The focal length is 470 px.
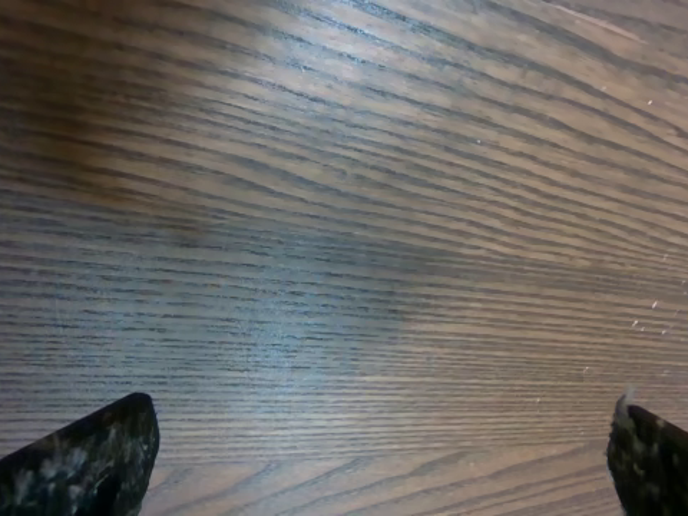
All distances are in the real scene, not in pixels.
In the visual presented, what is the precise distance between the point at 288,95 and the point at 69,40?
1.78 inches

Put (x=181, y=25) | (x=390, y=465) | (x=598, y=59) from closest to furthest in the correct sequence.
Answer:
1. (x=181, y=25)
2. (x=598, y=59)
3. (x=390, y=465)

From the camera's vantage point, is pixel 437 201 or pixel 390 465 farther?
pixel 390 465

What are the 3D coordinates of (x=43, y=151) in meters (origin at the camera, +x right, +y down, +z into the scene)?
(-0.066, -0.024, 0.109)

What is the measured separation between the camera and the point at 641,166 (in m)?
0.145

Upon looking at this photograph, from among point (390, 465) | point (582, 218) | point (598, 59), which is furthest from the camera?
point (390, 465)

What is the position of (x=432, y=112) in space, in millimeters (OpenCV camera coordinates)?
(24, -39, 123)

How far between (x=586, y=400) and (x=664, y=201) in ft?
0.313

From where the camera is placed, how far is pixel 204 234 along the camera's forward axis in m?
0.126

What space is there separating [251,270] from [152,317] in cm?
3.0

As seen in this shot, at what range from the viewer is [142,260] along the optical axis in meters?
0.126

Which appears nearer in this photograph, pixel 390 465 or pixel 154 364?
pixel 154 364

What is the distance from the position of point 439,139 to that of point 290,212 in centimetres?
4.6

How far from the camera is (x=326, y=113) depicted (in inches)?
4.63

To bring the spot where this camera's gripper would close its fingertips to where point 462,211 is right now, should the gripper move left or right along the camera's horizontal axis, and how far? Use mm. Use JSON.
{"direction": "right", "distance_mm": 27}

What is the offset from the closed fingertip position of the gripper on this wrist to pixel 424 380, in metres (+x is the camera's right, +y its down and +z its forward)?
(0.021, 0.011, 0.074)

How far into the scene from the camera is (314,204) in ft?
0.420

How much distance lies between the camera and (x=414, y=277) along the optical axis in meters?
0.146

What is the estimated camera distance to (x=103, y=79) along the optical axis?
4.13 inches

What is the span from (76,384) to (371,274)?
9.0 cm

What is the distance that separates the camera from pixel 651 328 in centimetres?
18.6

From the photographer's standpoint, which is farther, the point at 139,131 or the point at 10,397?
the point at 10,397

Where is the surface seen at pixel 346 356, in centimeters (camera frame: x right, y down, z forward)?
(0.1, 3.3, 15.6)

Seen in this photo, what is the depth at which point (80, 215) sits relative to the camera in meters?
0.117

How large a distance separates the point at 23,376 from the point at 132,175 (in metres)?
0.066

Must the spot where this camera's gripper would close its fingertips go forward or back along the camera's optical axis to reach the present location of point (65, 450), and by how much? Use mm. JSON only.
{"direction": "back", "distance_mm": 22}

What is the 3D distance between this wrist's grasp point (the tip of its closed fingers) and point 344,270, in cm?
5.5
